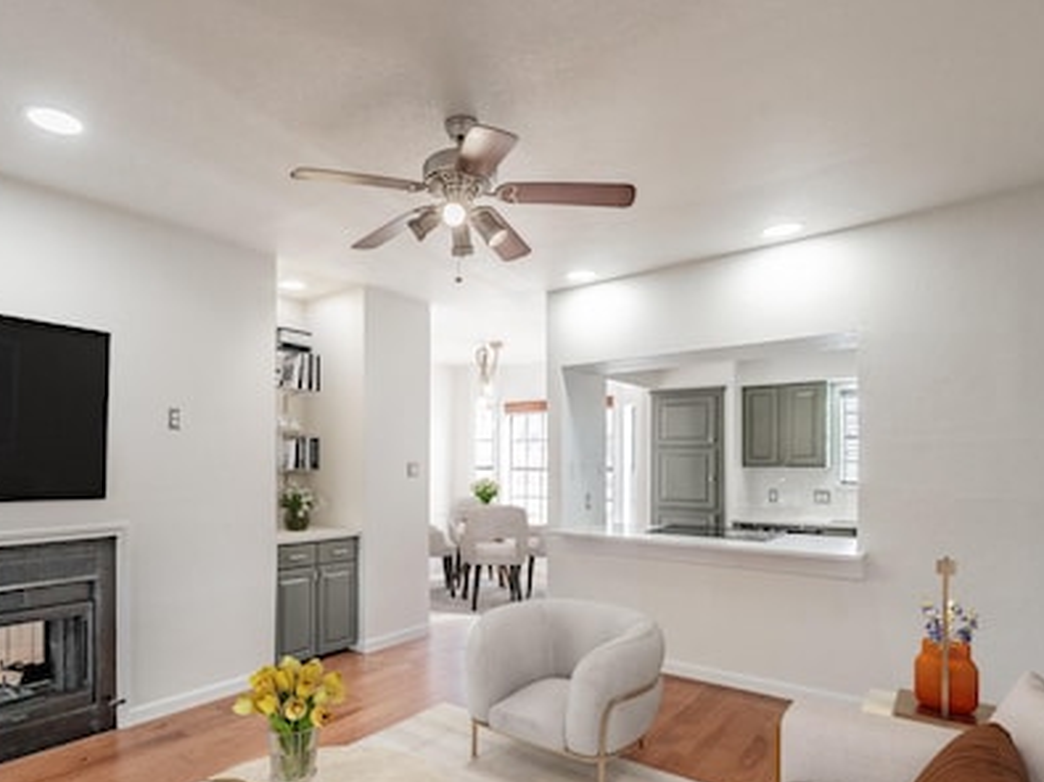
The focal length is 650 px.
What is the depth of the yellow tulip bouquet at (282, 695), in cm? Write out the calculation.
Edge pixels: (237, 696), (344, 696)
Real size ≈ 30.1 cm
Size in pixels = 344 - 237 = 107 px
Distance = focal length × real size / size in pixels = 650 × 30.1 / 107 = 182.9 cm
